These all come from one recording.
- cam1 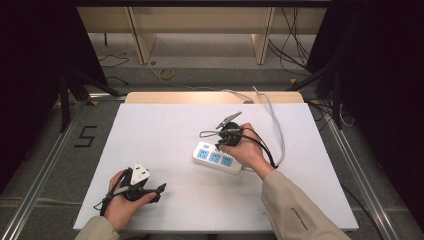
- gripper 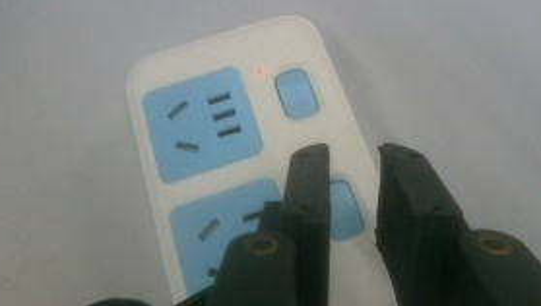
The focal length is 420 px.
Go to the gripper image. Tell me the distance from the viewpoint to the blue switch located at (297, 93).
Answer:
Roughly 5.7 inches from the viewpoint.
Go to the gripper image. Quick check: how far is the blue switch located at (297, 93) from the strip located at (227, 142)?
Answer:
About 1.1 inches apart.
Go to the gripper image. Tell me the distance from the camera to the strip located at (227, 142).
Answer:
5.5 inches, roughly.
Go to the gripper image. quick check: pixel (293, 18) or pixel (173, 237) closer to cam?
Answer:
That's pixel (173, 237).
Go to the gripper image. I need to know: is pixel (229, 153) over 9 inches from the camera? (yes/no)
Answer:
No.
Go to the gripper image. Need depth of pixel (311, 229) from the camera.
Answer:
3.0 inches, roughly.
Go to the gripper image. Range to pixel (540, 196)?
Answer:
Estimated at 6.0 inches.
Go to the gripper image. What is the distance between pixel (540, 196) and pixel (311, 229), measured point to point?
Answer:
Somewhere around 4.9 inches.
